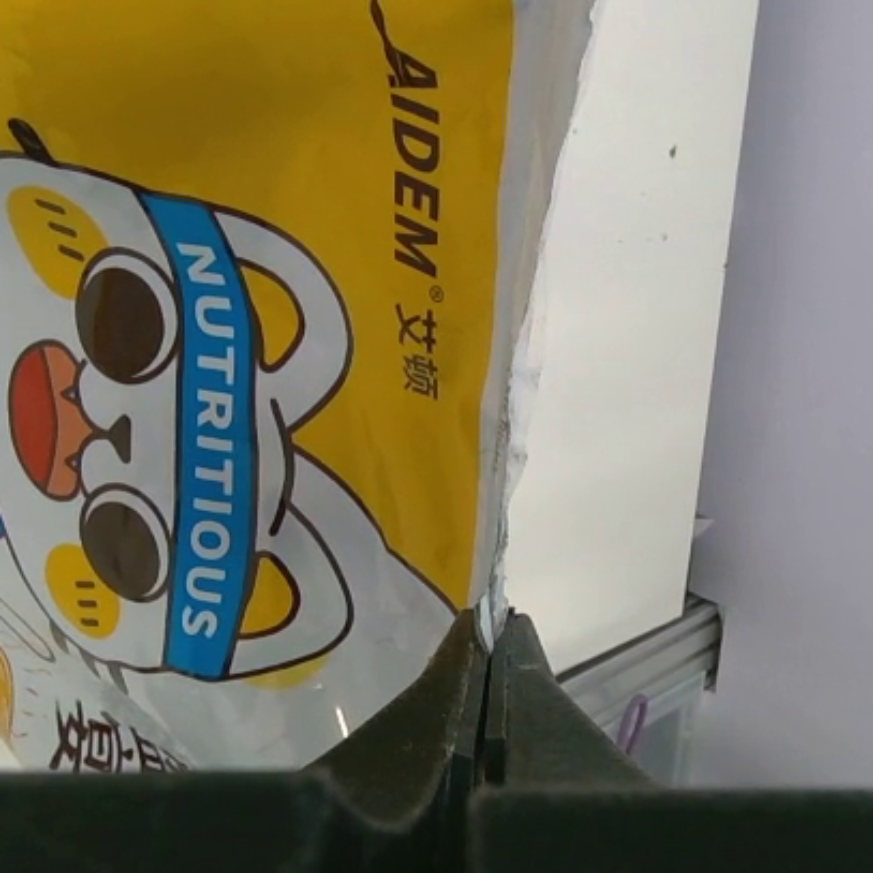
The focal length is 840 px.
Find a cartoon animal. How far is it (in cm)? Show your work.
Pixel: (86, 408)
Edge pixels: (17, 123), (211, 678)
Apparent size = √((211 - 17)² + (678 - 123)²) = 588 px
True size ≈ 12.1 cm
Distance = focal length · true size / apparent size = 840 · 12.1 / 588 = 17.3 cm
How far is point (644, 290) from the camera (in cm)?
57.9
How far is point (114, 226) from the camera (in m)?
0.165
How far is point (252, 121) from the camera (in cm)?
14.7
